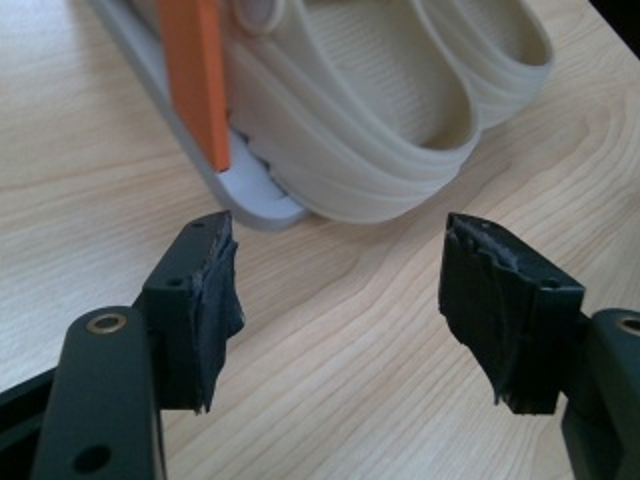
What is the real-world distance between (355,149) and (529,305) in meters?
0.100

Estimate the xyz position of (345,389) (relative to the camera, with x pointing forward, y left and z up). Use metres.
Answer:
(0.179, -0.010, -0.061)

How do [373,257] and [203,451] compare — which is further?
[373,257]

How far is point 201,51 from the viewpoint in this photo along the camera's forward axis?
153mm

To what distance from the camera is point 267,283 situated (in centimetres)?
18.4

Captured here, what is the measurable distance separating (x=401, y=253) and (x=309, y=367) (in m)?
0.080

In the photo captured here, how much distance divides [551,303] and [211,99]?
13.5cm

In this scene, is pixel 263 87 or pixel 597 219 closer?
pixel 263 87

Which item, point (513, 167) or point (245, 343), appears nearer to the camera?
point (245, 343)

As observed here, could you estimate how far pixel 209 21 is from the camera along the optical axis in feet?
0.483

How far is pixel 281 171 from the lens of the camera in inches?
7.32

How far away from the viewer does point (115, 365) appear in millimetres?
60

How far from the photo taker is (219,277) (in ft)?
0.287

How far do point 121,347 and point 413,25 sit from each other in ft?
0.626

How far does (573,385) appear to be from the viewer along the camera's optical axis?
0.243ft

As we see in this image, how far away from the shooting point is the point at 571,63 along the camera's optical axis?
0.425 metres

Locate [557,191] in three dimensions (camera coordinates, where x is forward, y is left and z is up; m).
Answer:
(0.317, -0.168, 0.035)
